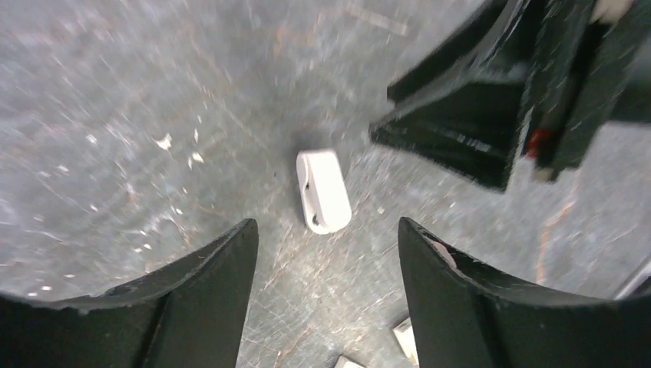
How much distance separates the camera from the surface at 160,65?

About 25.0 centimetres

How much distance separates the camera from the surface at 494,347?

About 6.5 centimetres

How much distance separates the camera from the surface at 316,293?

About 26.5 centimetres

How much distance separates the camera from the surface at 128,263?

About 22.4 centimetres

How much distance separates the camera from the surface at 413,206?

About 30.8 centimetres

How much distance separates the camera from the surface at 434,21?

About 35.0 centimetres

